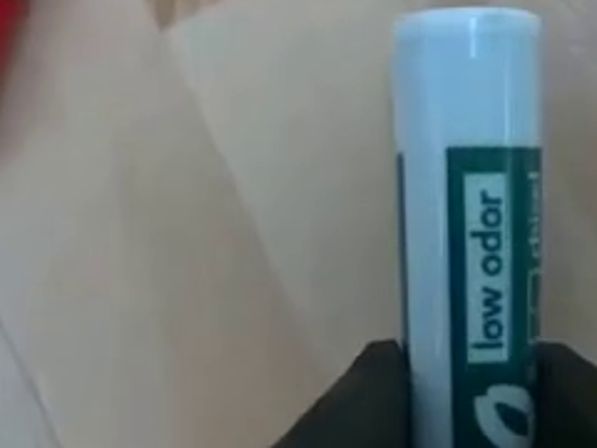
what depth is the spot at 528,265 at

91 mm

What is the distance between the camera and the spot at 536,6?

110 mm

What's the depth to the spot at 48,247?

129 mm

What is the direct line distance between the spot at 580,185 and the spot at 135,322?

69 mm

